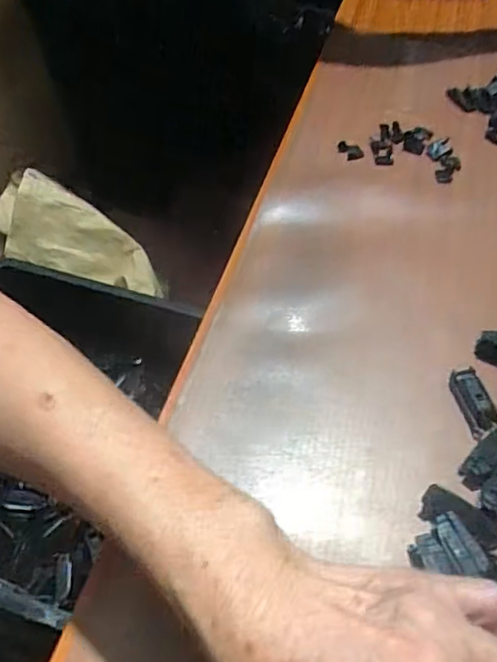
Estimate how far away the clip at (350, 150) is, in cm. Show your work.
Opposite edges: (337, 150), (362, 150)
Actual span ≈ 2.5 cm
Span in the image = 362 - 337 = 25 px
Focal length ≈ 590 px
Depth = focal length × actual span / span in the image = 590 × 2.5 / 25 = 59.0 cm
